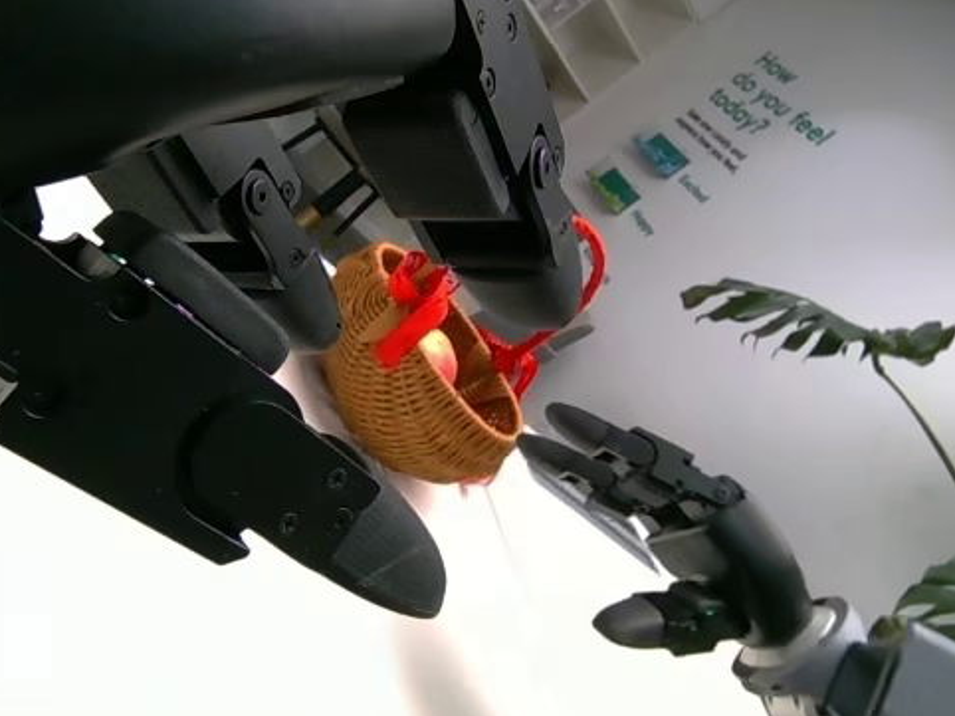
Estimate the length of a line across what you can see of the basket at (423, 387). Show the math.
Physical size ≈ 18.2 cm
Edges: (346, 257), (472, 482)
Size in pixels = √((472 - 346)² + (482 - 257)²) = 258 px
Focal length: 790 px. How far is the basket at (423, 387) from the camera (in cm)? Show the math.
Depth = focal length × physical size / size in pixels = 790 × 18.2 / 258 = 55.7 cm
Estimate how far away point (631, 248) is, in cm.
345.3
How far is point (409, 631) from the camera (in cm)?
43.6
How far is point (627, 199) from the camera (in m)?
3.600
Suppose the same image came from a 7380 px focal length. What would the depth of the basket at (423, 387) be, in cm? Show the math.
Depth = focal length × physical size / size in pixels = 7380 × 18.2 / 258 = 520.6 cm
